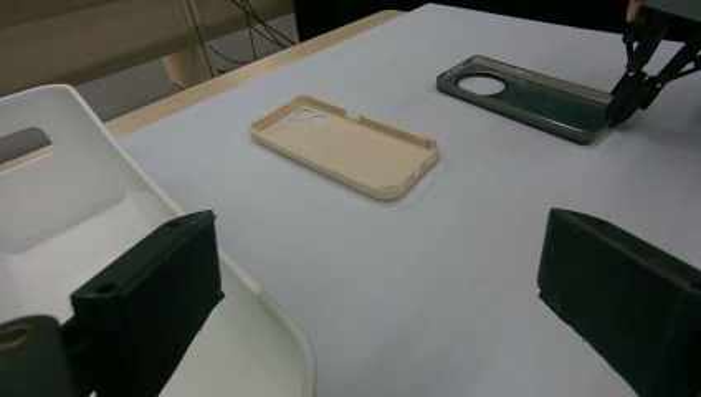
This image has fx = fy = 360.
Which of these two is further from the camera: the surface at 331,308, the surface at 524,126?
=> the surface at 524,126
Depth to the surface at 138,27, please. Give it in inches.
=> 55.1 inches
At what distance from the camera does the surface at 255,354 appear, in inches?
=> 7.5 inches
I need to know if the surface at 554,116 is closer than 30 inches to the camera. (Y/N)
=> Y
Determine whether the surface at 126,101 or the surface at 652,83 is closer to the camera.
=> the surface at 652,83
